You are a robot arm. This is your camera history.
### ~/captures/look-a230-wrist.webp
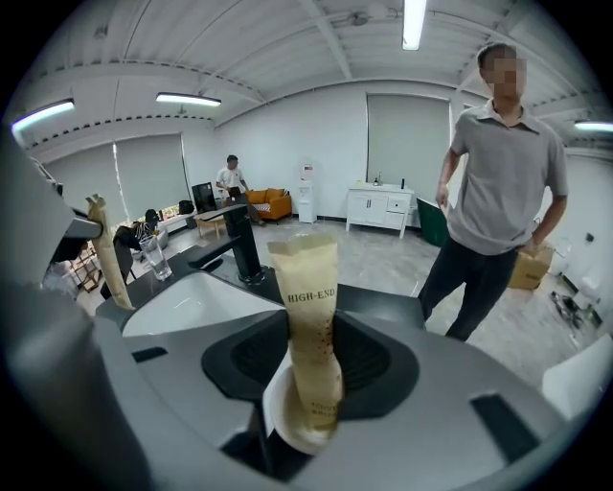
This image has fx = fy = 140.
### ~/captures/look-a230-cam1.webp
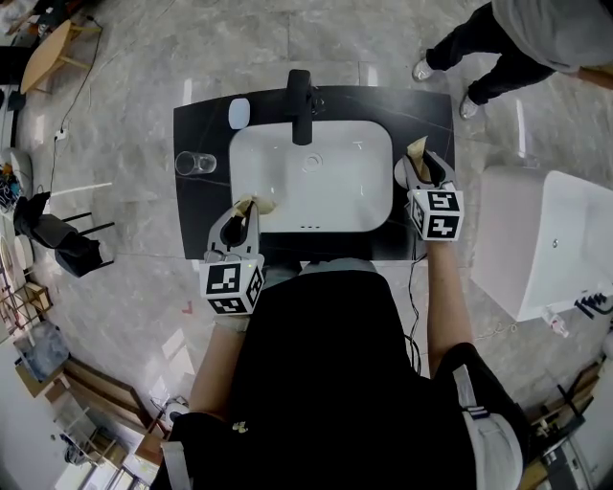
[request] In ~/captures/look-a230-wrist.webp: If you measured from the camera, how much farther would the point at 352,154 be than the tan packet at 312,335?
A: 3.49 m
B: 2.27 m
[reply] B
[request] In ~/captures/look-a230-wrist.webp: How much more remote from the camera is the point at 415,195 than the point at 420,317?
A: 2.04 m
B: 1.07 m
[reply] A
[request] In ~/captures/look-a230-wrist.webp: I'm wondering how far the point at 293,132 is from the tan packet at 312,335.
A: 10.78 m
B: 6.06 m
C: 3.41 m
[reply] C
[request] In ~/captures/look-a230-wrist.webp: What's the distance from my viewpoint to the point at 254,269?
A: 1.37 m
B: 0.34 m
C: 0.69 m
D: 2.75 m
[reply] B
